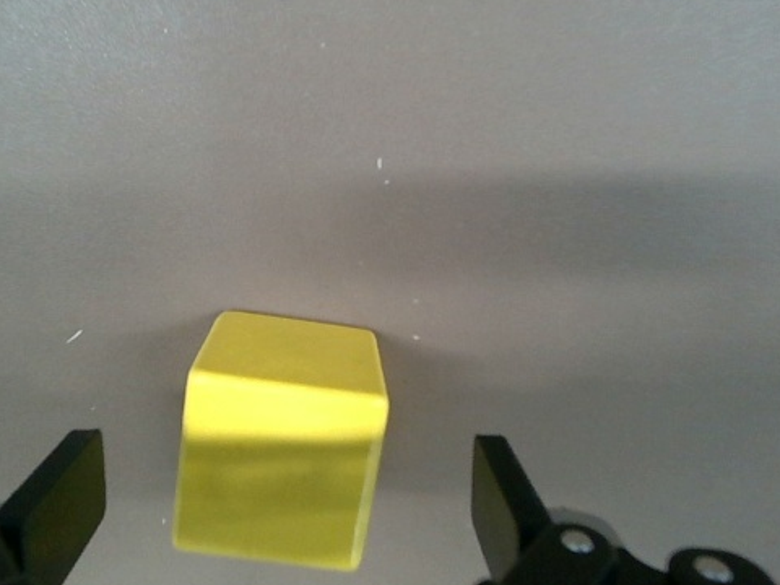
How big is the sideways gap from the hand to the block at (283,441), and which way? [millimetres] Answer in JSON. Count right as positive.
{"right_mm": -2}
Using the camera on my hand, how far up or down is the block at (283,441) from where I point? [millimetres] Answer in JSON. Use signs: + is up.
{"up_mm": 6}
